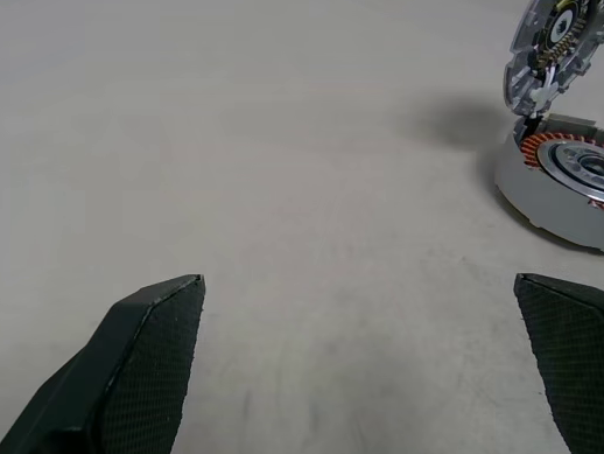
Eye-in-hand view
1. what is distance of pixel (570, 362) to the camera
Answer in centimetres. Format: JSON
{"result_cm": 8.0}
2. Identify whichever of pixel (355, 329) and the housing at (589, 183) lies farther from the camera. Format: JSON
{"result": "housing at (589, 183)"}
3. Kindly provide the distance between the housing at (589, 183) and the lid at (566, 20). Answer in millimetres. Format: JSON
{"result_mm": 65}
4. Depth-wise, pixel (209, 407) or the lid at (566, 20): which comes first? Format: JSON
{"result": "pixel (209, 407)"}
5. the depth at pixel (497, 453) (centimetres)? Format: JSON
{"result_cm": 11.3}
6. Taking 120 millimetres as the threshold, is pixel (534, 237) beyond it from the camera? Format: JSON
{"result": true}
